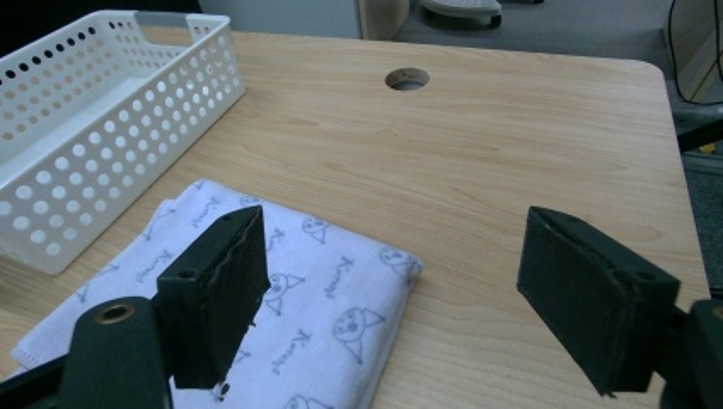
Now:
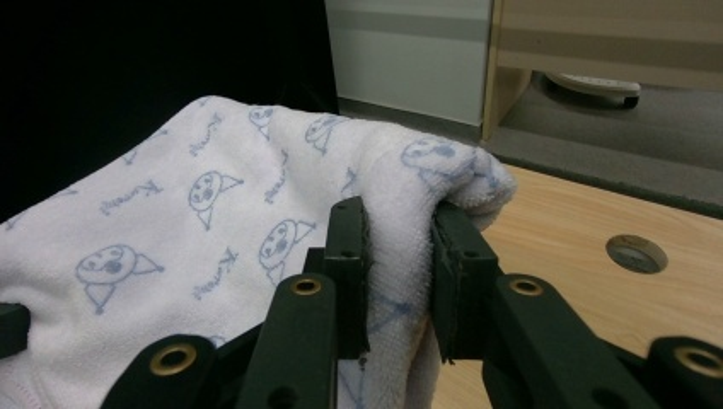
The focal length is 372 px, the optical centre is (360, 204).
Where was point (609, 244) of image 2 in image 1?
[389, 77]
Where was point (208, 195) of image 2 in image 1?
moved
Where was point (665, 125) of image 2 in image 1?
[524, 38]
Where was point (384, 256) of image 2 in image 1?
out of view
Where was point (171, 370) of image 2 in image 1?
on the gripper
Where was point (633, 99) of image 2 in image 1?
[497, 18]
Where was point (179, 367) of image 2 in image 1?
on the gripper
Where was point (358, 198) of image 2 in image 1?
moved
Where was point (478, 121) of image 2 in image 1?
hidden
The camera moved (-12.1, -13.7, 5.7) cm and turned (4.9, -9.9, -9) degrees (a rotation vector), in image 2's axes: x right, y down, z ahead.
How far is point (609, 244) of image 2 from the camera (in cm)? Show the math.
Same point in image 1: (389, 77)
Lens distortion: small
With the camera's turn undone = (389, 77) rotated by (-4.9, 9.9, 9) degrees = (471, 119)
Disparity in x = 471 - 609 = -138 px
Pixels from centre = 471 - 360 = 111 px
Depth = (focal length × move right - pixels from centre × move ahead) / disparity = (372 × (-12.1) - 111 × 5.7) / (-138) = (-4501.2 - 632.7) / (-138) = -5133.9 / (-138) = 37.2 cm
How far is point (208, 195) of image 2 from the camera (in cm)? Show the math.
Same point in image 1: it moved, so can't triangulate
Depth by eye ≈ 17.1 cm
